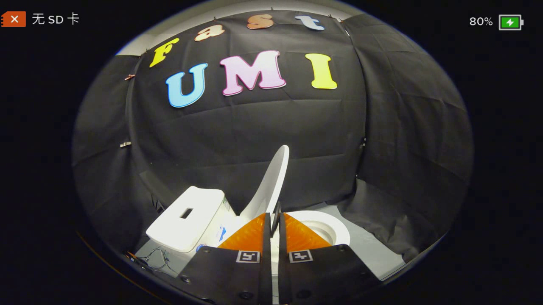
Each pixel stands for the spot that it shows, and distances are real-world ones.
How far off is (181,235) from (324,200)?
1.095 m

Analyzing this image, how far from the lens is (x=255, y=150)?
85.3cm

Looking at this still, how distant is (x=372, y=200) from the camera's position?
822 mm

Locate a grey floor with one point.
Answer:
(373, 250)

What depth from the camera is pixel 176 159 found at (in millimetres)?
824

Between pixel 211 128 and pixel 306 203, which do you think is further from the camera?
pixel 306 203

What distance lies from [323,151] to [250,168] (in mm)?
509

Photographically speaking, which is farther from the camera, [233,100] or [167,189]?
[167,189]

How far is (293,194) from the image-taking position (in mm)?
1006

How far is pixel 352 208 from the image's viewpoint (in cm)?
104.1

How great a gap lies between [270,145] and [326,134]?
0.377 meters

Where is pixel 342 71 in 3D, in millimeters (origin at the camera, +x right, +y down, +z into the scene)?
(460, -653, 676)

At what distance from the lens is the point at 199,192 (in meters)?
0.536

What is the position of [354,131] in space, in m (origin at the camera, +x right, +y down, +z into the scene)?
(0.563, -0.187, 0.846)

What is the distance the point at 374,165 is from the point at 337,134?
1.262 feet

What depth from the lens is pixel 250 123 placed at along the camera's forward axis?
0.788 meters

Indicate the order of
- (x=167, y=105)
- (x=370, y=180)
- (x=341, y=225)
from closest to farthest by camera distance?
1. (x=341, y=225)
2. (x=167, y=105)
3. (x=370, y=180)

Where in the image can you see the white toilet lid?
(271, 179)

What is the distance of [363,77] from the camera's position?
68.2cm
